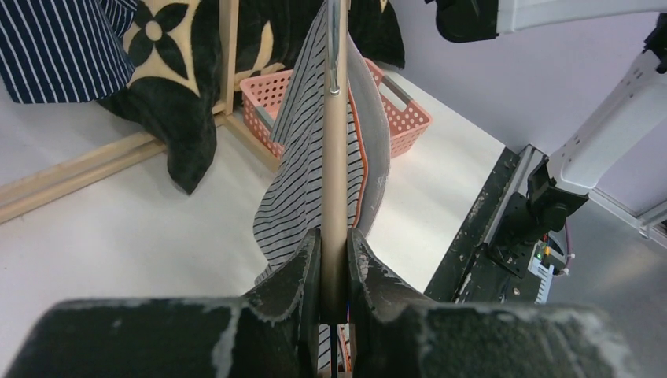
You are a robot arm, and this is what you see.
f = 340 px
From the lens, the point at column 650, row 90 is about 0.39 meters away.
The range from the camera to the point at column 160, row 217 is 0.45 meters.
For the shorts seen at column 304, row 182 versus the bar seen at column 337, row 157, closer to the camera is the bar.
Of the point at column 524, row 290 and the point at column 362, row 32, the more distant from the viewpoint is the point at column 362, row 32.
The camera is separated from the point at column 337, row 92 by 0.15 meters.
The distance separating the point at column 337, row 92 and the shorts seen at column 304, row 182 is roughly 0.07 meters.
